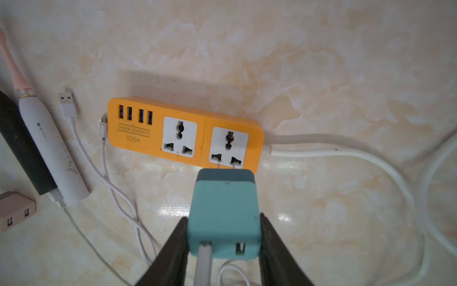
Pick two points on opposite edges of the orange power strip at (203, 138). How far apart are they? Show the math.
Physical span ≈ 15.4 cm
Opposite edges: (108, 119), (261, 150)
Span in pixels = √((261 - 108)² + (150 - 119)²) = 156 px
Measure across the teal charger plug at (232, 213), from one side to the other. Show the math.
Physical span ≈ 3.8 cm
Opposite edges: (189, 213), (259, 214)
Span in pixels = √((259 - 189)² + (214 - 213)²) = 70 px
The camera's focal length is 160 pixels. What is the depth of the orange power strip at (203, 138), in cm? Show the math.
Depth = focal length · physical span / span in pixels = 160 · 15.4 / 156 = 15.8 cm
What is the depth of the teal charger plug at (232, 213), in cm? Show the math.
Depth = focal length · physical span / span in pixels = 160 · 3.8 / 70 = 8.7 cm
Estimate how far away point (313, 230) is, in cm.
19.0
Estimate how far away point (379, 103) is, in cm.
15.5
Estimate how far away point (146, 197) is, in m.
0.212
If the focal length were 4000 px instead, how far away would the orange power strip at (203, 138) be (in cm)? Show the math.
Depth = focal length · physical span / span in pixels = 4000 · 15.4 / 156 = 394.9 cm
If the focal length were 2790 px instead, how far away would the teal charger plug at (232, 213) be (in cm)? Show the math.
Depth = focal length · physical span / span in pixels = 2790 · 3.8 / 70 = 151.5 cm
